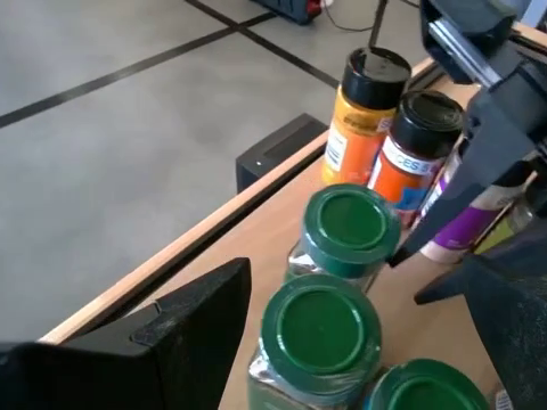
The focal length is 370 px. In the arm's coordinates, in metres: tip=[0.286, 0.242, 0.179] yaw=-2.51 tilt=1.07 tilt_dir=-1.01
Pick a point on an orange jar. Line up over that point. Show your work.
Orange jar: at (424, 134)
Where the gripper would land: (337, 319)
Gap right in the image ≈ 0.058 m
Gap up in the image ≈ 0.120 m
Image right, in the arm's axes = (cos(yaw), sin(yaw)) = (cos(-2.51), sin(-2.51)) = (-0.807, -0.590)
Image up, in the arm's axes = (-sin(yaw), cos(yaw)) = (0.590, -0.807)
Move = gap right × image right + gap up × image up = 0.058 × (-0.807, -0.590) + 0.120 × (0.590, -0.807) = (0.024, -0.131) m
New position = tip + move = (0.286, 0.242) + (0.024, -0.131) = (0.310, 0.111) m
Distance to move = √(0.024² + (-0.131)²) = 0.133 m
Lined up already (within 0.02 m)? 0.133 ≥ 0.02, so no
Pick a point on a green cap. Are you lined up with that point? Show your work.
Green cap: at (351, 223)
Where the gripper would land: (337, 319)
Gap right in the image ≈ 0.008 m
Gap up in the image ≈ 0.045 m
Image right, in the arm's axes = (cos(yaw), sin(yaw)) = (cos(-2.51), sin(-2.51)) = (-0.807, -0.590)
Image up, in the arm's axes = (-sin(yaw), cos(yaw)) = (0.590, -0.807)
Move = gap right × image right + gap up × image up = 0.008 × (-0.807, -0.590) + 0.045 × (0.590, -0.807) = (0.020, -0.041) m
New position = tip + move = (0.286, 0.242) + (0.020, -0.041) = (0.306, 0.201) m
Distance to move = √(0.020² + (-0.041)²) = 0.046 m
Lined up (within 0.02 m)? 0.046 ≥ 0.02, so no
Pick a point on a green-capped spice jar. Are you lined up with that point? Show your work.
Green-capped spice jar: at (312, 368)
Where the gripper would land: (337, 319)
Gap right in the image ≈ -0.008 m
Gap up in the image ≈ -0.018 m
Image right, in the arm's axes = (cos(yaw), sin(yaw)) = (cos(-2.51), sin(-2.51)) = (-0.807, -0.590)
Image up, in the arm's axes = (-sin(yaw), cos(yaw)) = (0.590, -0.807)
Move = gap right × image right + gap up × image up = -0.008 × (-0.807, -0.590) + (-0.018) × (0.590, -0.807) = (-0.004, 0.019) m
New position = tip + move = (0.286, 0.242) + (-0.004, 0.019) = (0.282, 0.261) m
Distance to move = √((-0.004)² + 0.019²) = 0.019 m
Lined up (within 0.02 m)? 0.019 < 0.02, so yes
